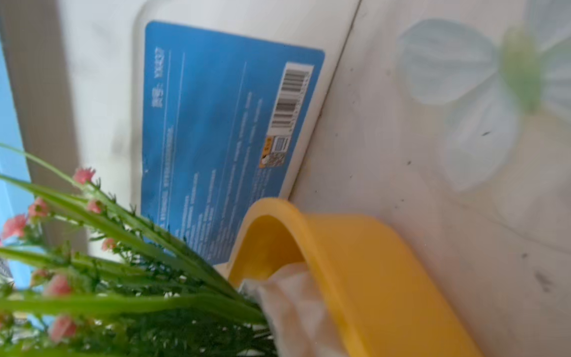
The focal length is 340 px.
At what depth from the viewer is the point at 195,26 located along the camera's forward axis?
0.164 meters

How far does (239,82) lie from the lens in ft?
0.634

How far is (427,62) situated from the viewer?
15.8 cm

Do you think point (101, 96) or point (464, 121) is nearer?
point (464, 121)

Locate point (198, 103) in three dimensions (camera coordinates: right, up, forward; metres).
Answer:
(-0.047, 0.038, 0.191)

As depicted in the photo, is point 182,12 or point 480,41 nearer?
point 480,41

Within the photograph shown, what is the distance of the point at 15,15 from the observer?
0.128 meters

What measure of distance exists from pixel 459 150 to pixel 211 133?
13.7 cm

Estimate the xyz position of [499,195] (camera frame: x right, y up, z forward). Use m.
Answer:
(0.086, -0.006, 0.129)

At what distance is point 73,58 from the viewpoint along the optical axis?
148mm

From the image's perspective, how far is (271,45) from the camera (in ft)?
0.612

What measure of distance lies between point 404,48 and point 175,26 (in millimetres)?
112

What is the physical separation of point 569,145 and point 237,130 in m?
0.165

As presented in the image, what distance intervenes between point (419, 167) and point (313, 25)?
94mm

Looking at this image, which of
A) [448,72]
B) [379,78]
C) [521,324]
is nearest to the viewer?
[521,324]

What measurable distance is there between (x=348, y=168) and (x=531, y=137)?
4.31 inches

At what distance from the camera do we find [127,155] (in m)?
0.191

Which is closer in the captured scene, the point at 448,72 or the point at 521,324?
the point at 521,324

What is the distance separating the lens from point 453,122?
0.147 meters

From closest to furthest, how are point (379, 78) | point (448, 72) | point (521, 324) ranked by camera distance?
1. point (521, 324)
2. point (448, 72)
3. point (379, 78)

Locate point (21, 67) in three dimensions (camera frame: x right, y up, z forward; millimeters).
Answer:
(-101, 40, 138)

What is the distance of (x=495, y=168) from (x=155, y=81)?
6.29 inches

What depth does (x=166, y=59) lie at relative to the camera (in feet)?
0.553
